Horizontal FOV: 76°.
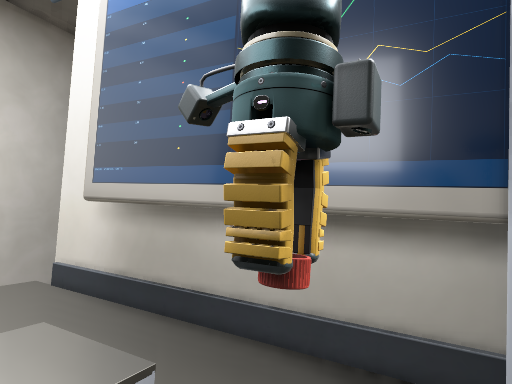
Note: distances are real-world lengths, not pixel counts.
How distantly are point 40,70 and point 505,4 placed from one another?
387.9 cm

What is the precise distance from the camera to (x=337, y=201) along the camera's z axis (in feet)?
2.298

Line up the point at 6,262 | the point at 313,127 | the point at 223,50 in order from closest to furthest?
the point at 313,127, the point at 223,50, the point at 6,262

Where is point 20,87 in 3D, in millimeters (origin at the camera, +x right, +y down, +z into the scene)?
(-2255, -1000, 3162)

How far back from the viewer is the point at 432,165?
620 mm

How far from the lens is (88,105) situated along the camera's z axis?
4.304 feet

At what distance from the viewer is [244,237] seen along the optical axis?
17.8 cm

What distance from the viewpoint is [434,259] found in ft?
2.306

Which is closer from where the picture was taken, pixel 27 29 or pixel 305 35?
pixel 305 35

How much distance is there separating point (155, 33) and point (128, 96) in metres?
0.208

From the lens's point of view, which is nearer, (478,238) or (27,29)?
(478,238)

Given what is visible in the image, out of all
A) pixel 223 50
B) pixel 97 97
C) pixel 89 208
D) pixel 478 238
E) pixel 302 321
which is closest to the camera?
pixel 478 238

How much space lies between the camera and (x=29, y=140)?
10.637 feet

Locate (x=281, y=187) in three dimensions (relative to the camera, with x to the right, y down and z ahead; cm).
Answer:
(1.3, -0.2, 16.6)

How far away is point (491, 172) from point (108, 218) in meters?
1.146

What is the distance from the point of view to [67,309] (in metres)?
1.030

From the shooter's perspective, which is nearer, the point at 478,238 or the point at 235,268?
the point at 478,238

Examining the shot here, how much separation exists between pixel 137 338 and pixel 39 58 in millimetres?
3536

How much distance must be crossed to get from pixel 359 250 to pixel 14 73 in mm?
3660

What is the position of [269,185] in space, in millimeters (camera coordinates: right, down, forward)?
(7, -3, 169)

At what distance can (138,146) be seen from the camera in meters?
1.001

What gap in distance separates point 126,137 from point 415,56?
81.7cm

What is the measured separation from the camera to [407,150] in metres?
0.643
